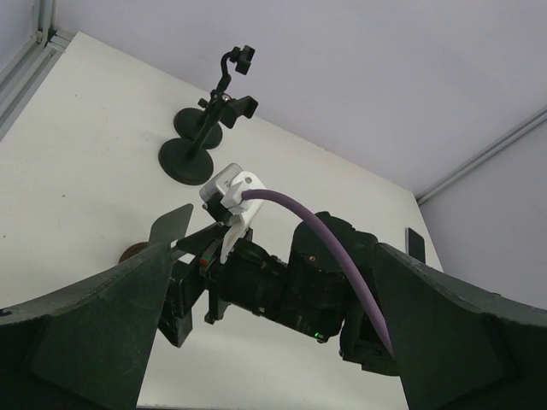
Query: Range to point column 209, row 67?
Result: about 80.1 cm
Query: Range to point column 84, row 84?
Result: about 65.0 cm
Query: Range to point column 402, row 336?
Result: about 11.3 cm
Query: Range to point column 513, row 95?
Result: about 89.4 cm
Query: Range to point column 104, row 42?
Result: about 74.4 cm
